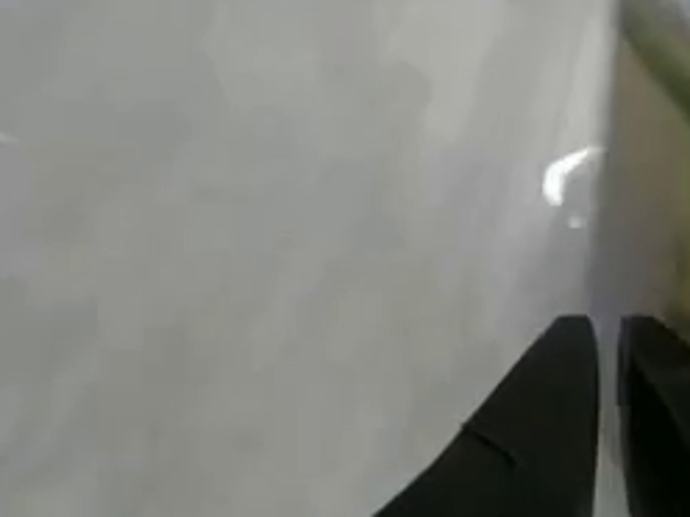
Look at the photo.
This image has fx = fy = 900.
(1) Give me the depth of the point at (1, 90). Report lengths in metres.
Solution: 0.231 m
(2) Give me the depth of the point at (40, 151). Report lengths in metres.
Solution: 0.217 m
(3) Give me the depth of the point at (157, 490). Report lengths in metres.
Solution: 0.167 m
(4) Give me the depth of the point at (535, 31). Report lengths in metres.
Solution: 0.214 m
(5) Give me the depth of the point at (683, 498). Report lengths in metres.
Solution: 0.074 m
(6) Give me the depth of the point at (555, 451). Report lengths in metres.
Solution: 0.071 m
